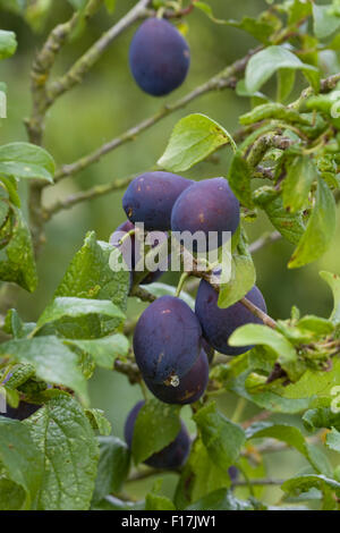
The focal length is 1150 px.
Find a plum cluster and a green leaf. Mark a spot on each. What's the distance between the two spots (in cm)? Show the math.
Plum cluster: at (170, 316), depth ≈ 46.8 cm
Green leaf: at (65, 455), depth ≈ 44.7 cm
Difference across the image ≈ 6.7 cm
Depth difference = 46.8 - 44.7 = 2.1 cm
Total distance = √(difference across the image² + depth difference²) = √(6.7² + 2.1²) = 7.0 cm
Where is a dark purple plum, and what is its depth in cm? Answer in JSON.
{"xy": [167, 339], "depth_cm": 46.4}
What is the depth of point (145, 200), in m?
0.473
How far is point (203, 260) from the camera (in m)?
0.479
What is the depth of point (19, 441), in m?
0.429
